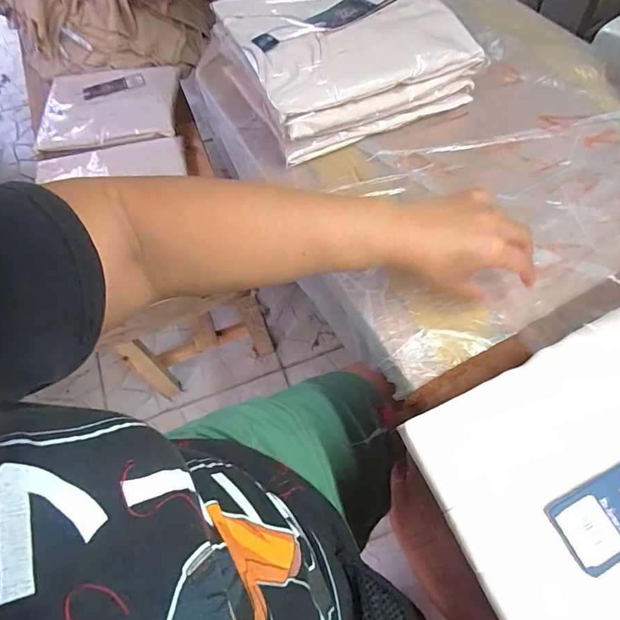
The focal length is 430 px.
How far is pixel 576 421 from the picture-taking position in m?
0.313

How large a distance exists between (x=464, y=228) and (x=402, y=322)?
109 millimetres

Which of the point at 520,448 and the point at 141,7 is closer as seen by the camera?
the point at 520,448

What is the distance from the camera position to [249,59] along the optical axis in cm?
47.6

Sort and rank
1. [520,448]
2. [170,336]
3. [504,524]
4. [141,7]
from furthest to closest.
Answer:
[170,336]
[141,7]
[520,448]
[504,524]

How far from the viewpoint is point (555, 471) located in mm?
298

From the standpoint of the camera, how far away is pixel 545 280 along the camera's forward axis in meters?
0.401

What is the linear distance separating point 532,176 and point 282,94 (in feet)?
0.953

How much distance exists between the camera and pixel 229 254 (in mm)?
288

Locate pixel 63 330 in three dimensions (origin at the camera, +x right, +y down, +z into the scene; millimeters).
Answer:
(-118, 10, 212)

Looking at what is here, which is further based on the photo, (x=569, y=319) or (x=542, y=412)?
(x=569, y=319)

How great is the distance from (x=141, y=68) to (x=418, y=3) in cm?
64.3

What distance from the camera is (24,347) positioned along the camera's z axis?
7.67 inches

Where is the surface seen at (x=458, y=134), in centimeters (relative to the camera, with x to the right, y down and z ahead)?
(18.4, -21.6, 51.4)

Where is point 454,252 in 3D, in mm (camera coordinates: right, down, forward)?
(108, -43, 311)

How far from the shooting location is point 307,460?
452mm

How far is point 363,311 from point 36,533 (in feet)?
0.958

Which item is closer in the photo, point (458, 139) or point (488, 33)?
point (458, 139)

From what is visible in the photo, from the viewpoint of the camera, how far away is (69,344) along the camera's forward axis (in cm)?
22.0

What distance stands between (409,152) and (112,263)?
0.375 metres

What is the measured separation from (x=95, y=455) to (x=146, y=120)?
31.26 inches

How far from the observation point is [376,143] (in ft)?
1.700

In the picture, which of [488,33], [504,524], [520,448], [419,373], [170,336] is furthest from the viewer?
[170,336]
